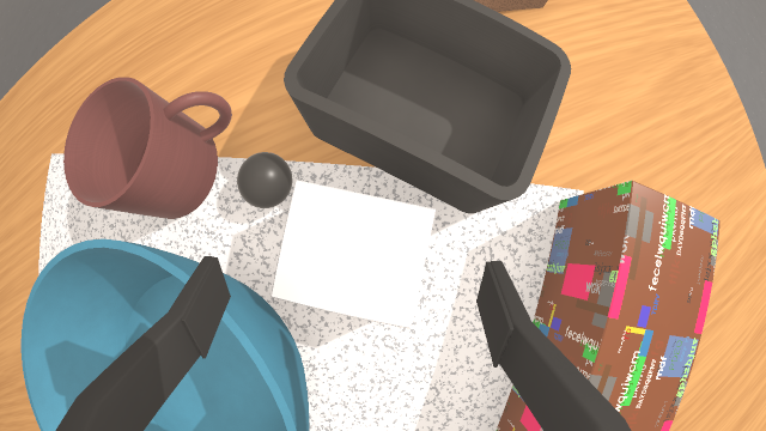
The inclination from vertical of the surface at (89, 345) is 12°.
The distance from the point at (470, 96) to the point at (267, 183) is 17.7 cm.
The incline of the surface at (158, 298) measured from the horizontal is 0°.
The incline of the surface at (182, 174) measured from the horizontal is 90°.
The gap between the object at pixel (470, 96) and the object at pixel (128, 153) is 5.1 cm.
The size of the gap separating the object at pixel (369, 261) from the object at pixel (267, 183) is 1.8 cm.
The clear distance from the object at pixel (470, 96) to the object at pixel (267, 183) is 3.1 cm.
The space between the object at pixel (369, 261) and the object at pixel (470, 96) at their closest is 2.0 cm.
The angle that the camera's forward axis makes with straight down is 5°.
